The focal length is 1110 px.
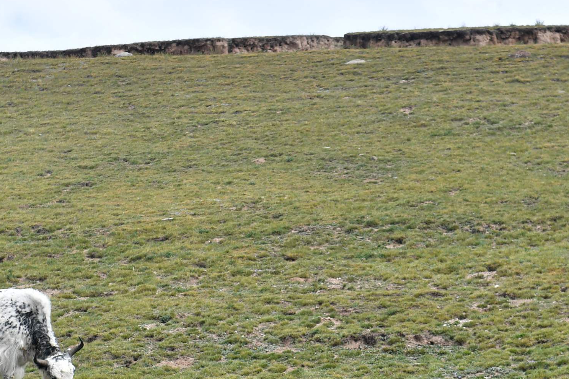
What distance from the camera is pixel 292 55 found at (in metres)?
60.6

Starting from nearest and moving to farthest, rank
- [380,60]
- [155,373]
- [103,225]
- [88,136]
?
[155,373]
[103,225]
[88,136]
[380,60]

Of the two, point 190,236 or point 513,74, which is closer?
point 190,236

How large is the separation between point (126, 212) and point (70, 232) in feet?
8.12

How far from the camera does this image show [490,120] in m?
45.9

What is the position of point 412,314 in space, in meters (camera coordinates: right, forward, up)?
(3.05, 26.16, -2.98)

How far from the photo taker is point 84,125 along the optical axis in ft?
162

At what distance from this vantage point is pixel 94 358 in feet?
81.5

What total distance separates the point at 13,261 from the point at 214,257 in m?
5.78

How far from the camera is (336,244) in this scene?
32367 millimetres

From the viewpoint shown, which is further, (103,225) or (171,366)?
(103,225)

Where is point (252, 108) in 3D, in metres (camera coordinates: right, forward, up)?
(-1.42, 50.25, 3.61)

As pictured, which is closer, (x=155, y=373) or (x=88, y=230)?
(x=155, y=373)

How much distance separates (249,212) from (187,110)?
52.4ft

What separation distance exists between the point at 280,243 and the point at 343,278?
367 centimetres

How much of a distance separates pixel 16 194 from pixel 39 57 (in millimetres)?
26470

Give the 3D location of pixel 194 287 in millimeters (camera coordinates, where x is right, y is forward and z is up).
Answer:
(-2384, 29481, -2619)

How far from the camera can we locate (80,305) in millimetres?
28398

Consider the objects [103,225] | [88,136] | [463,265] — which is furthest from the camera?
[88,136]

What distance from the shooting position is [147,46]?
64.8m

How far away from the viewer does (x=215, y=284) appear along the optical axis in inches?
1163

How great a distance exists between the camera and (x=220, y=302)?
28.1 metres

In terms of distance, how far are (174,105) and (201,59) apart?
969 centimetres
